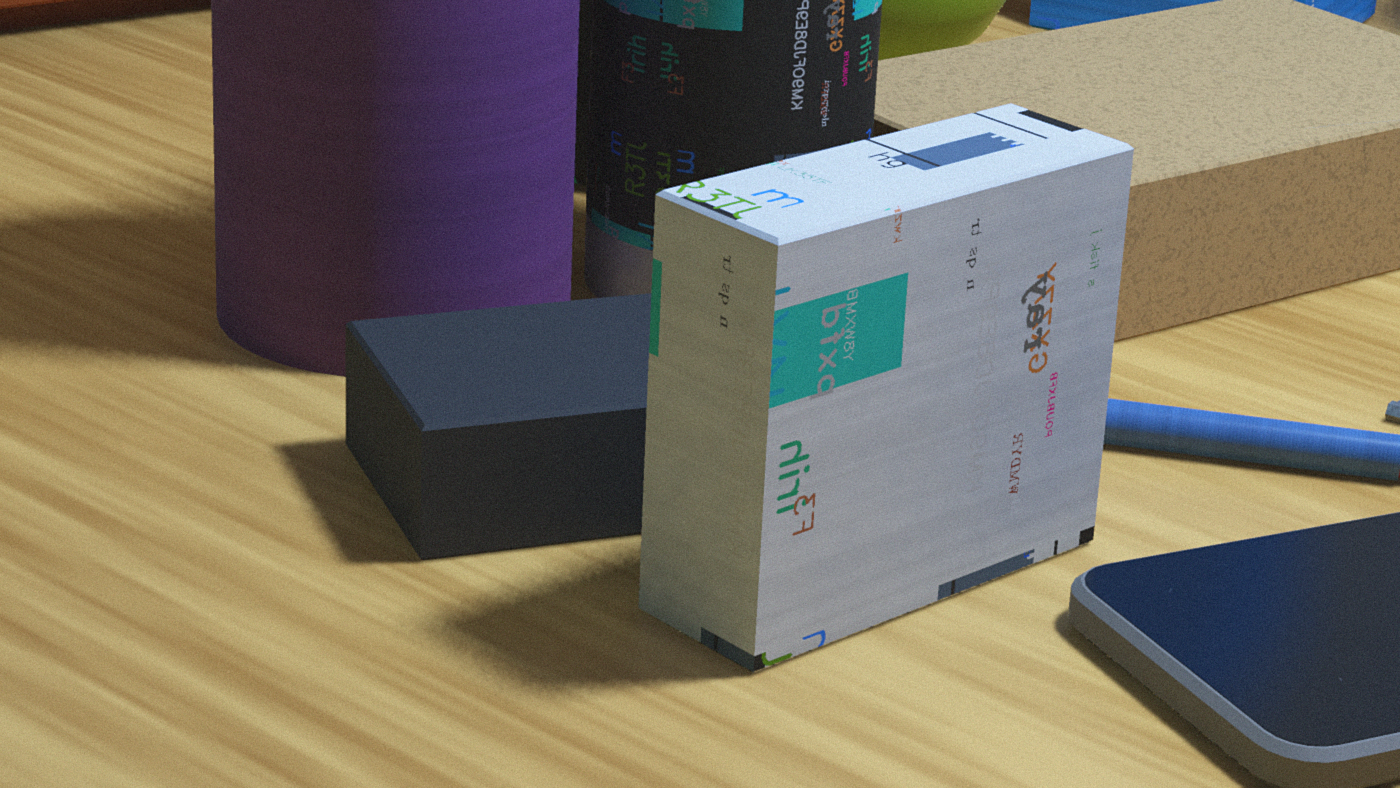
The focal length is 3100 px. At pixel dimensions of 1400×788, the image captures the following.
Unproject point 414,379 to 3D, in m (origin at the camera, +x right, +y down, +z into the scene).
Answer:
(-0.048, -0.002, 0.525)

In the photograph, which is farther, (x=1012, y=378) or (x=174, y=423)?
(x=174, y=423)

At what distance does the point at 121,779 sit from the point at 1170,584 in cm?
17.1

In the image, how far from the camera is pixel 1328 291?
0.656m

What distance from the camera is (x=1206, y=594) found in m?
0.500

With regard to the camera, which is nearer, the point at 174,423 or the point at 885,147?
the point at 885,147

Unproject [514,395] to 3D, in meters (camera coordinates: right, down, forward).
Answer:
(-0.031, 0.000, 0.521)

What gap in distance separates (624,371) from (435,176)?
66 millimetres

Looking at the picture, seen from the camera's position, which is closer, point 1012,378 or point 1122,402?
point 1012,378

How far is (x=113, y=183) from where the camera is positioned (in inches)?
26.96

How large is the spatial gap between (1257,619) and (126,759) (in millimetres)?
178

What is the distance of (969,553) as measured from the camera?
51.2 centimetres

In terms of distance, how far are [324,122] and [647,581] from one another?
12.3cm

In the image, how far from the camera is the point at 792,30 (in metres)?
0.597

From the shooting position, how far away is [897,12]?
2.453 feet

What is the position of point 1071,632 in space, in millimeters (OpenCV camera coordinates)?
(60, 39, 504)

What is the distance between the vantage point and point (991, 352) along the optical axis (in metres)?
0.499

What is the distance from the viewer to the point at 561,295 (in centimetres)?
60.9

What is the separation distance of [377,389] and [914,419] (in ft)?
0.323

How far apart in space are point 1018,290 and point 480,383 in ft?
0.307

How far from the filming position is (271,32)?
56.9 cm
